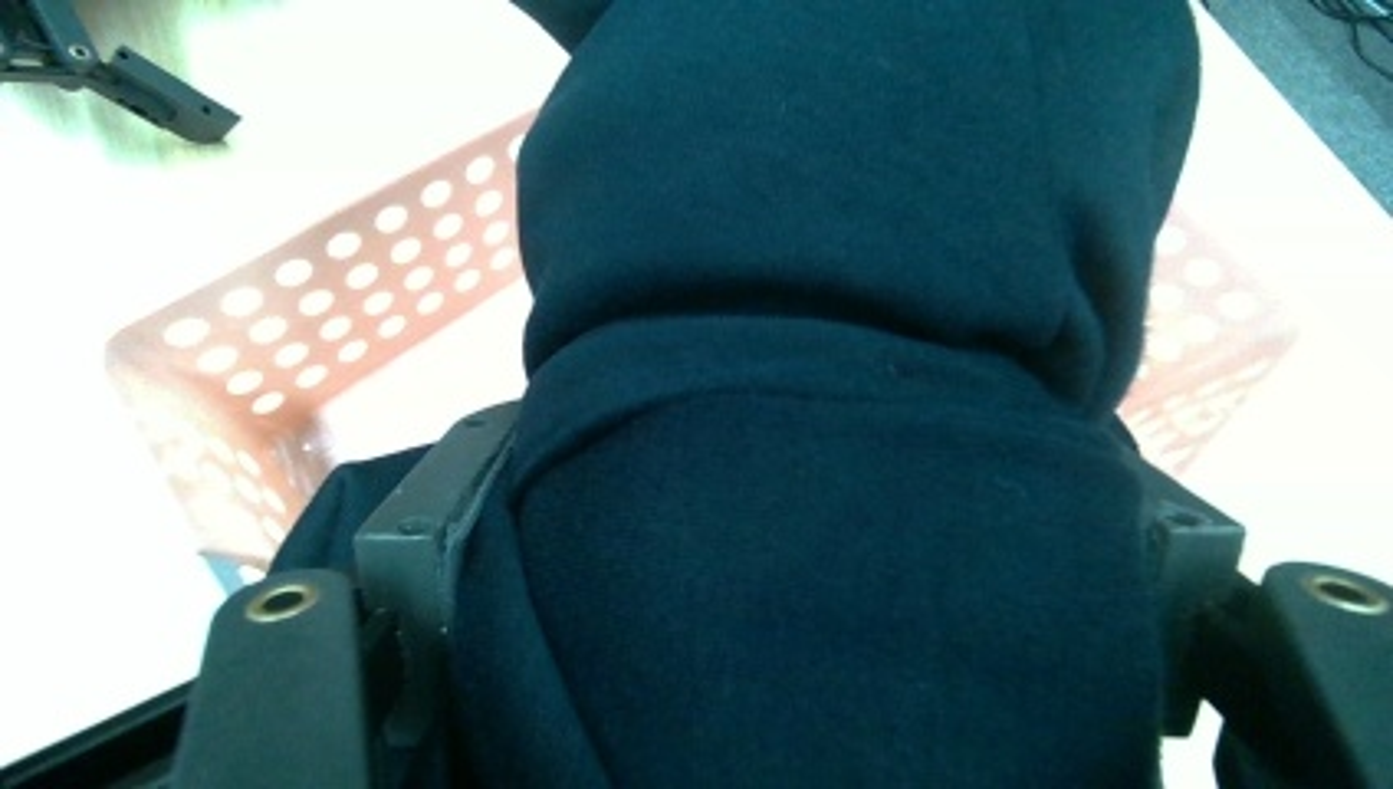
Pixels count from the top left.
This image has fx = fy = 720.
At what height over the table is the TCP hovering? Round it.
6 inches

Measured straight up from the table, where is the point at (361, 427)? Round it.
0 inches

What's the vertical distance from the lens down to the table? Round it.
10 inches

